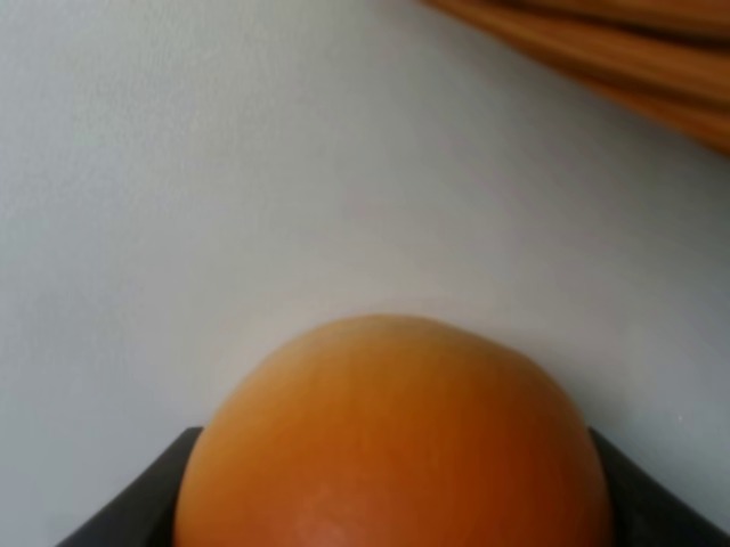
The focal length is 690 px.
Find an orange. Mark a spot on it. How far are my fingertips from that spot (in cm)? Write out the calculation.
Where the fingertips would meet: at (381, 447), depth ≈ 12.0 cm
Orange: at (383, 432), depth ≈ 8.7 cm
Ahead = object depth − fingertip depth = 8.7 − 12.0 = -3.3 cm
Right of the fingertips ≈ 0.0 cm
Down from the fingertips ≈ -1.0 cm
Distance = √(ahead² + right² + down²) = √((-3.3)² + 0.0² + (-1.0)²) = 3.4 cm
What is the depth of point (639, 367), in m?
0.124
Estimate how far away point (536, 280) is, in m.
0.119
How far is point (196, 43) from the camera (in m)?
0.109
